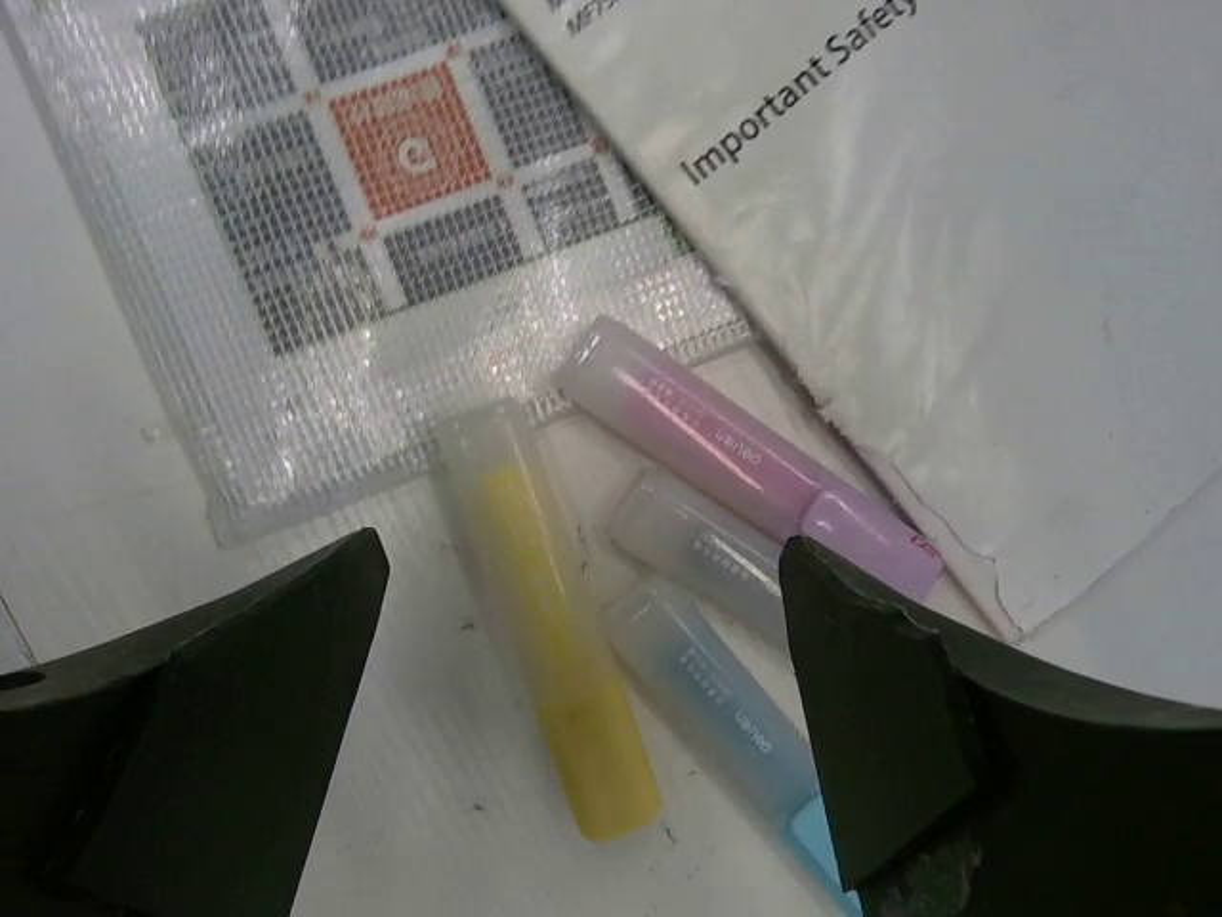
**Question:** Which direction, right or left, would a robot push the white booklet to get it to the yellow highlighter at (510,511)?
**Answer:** left

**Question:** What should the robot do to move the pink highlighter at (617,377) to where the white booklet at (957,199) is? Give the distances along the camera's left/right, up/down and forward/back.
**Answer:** right: 9.2 centimetres, then up: 4.9 centimetres, then forward: 0.8 centimetres

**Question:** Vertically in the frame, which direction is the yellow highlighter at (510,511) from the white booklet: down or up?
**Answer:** down

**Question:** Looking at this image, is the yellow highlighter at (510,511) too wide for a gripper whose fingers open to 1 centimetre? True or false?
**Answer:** true

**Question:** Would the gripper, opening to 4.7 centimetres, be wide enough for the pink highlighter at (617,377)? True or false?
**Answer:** true

